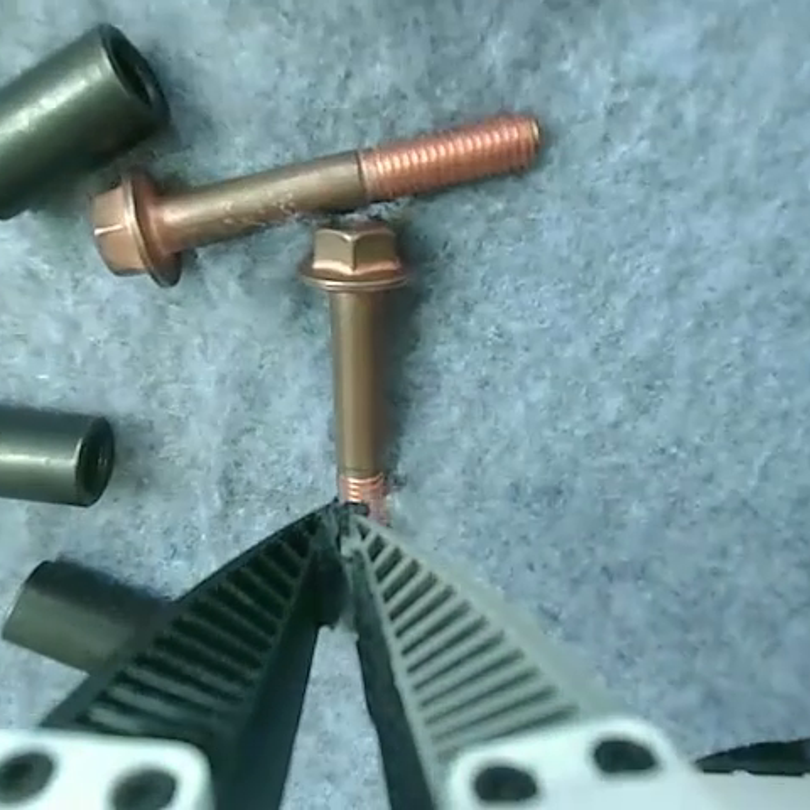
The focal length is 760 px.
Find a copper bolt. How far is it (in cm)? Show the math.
Pixel: (140, 226)
Opposite edges: (96, 238), (483, 178)
Size in the image = √((483 − 96)² + (238 − 178)²) = 392 px
Real size ≈ 6.5 cm
Depth = focal length × real size ÷ size in the image = 760 × 6.5 ÷ 392 = 12.6 cm
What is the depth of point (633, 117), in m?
0.126
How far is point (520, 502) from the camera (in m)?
0.153
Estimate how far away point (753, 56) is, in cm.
12.1
